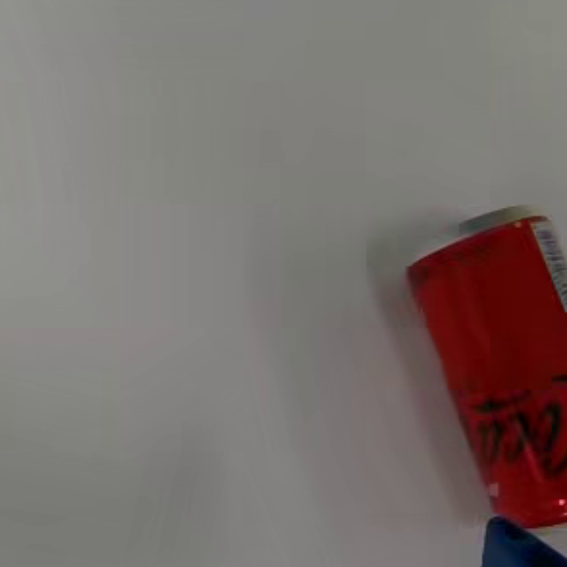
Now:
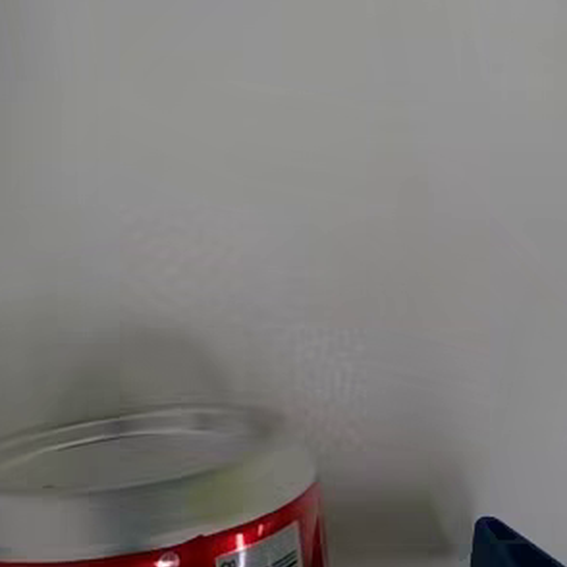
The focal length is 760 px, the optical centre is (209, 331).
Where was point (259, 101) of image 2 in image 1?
[468, 126]
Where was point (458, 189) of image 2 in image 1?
[560, 144]
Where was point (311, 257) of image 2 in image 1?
[507, 181]
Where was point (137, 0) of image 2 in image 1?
[412, 99]
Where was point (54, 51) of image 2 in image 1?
[387, 122]
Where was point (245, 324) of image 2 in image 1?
[488, 211]
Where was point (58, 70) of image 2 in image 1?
[390, 129]
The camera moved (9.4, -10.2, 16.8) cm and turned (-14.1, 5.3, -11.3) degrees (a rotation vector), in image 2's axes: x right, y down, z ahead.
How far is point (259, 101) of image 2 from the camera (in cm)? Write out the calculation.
Match in image 1: (468, 126)
Lens distortion: small
With the camera's turn undone = (468, 126) rotated by (14.1, -5.3, 11.3) degrees = (468, -28)
Shift in x = 468 - 259 = 209 px
Pixels from centre = 468 - 209 = 259 px
Depth = (focal length × move right - pixels from centre × move ahead) / shift = (760 × 9.4 - 259 × 16.8) / 209 = (7144 - 4351.2) / 209 = 2792.8 / 209 = 13.4 cm
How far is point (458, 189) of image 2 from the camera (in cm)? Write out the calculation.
Match in image 1: (560, 144)
Lens distortion: small
With the camera's turn undone = (560, 144) rotated by (14.1, -5.3, 11.3) degrees = (553, 15)
Shift in y = 15 - 189 = -174 px
Pixels from centre = 15 - 331 = -316 px
Depth = (focal length × move down - pixels from centre × move ahead) / shift = (760 × (-10.2) - (-316) × 16.8) / (-174) = (-7752 - (-5308.8)) / (-174) = -2443.2 / (-174) = 14.0 cm
